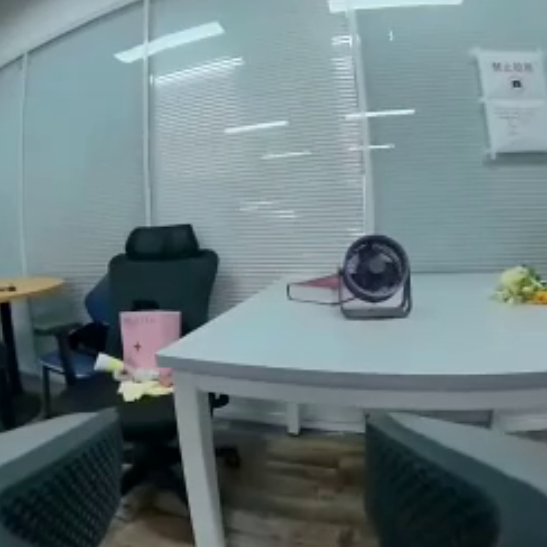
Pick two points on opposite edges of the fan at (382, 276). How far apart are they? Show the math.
Real size ≈ 15.8 cm
Endpoints: (341, 276), (409, 276)
Size in the image = 409 - 341 = 68 px
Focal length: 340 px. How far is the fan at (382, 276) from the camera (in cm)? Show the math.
Depth = focal length · real size / size in the image = 340 · 15.8 / 68 = 79.0 cm
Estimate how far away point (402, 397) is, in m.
0.46
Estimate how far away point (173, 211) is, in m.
1.73
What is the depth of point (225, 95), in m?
1.60
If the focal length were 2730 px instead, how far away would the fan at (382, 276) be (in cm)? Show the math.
Depth = focal length · real size / size in the image = 2730 · 15.8 / 68 = 634.3 cm
